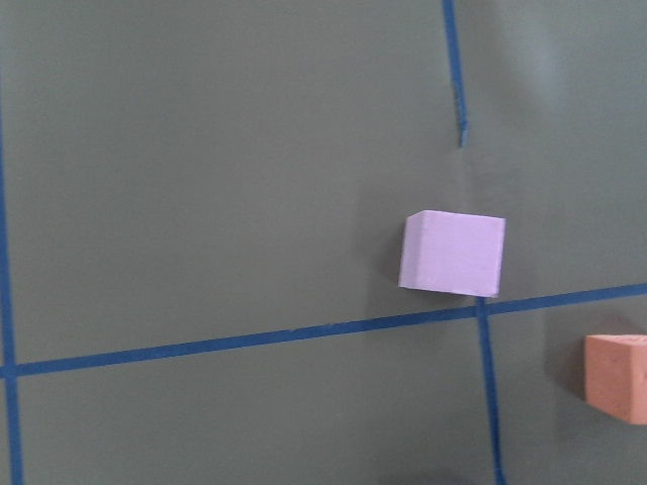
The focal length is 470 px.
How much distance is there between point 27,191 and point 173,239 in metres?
0.126

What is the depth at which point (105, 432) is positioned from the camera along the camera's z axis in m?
0.385

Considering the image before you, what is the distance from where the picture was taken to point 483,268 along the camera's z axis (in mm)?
350

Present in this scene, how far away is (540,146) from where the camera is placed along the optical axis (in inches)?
16.85

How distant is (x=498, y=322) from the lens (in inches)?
16.37

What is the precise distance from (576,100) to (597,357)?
0.759 feet

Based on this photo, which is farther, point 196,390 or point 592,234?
point 592,234

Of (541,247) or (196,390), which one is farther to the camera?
(541,247)

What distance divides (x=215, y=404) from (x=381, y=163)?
0.251 metres

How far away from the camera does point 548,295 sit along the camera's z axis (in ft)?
1.380

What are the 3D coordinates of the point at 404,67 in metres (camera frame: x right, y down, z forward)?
(0.073, -0.160, 0.423)

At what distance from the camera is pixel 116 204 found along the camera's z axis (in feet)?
1.302

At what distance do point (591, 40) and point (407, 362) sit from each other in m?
0.343

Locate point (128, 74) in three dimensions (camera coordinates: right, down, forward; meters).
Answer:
(-0.167, -0.147, 0.403)

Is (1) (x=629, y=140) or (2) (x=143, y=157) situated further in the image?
(1) (x=629, y=140)

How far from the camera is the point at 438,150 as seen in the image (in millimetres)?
421

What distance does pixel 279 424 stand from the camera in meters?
0.396

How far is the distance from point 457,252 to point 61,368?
1.085 ft

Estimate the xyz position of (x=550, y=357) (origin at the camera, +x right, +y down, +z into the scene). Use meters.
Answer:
(0.201, 0.099, 0.417)

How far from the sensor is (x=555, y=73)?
0.433 m

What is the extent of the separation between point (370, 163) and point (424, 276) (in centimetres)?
12.1
